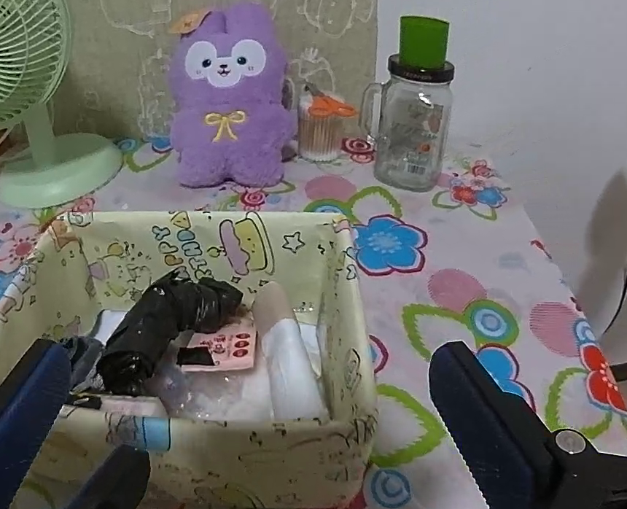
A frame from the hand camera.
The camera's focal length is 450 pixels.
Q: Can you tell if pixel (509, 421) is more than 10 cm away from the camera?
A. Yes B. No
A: B
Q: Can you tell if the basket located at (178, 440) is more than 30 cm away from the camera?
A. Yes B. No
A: B
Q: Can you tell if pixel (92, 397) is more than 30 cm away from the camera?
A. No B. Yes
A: A
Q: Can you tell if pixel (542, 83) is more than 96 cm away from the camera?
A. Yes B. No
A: B
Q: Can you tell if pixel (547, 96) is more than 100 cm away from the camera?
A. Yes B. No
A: B
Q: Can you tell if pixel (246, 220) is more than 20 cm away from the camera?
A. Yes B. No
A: A
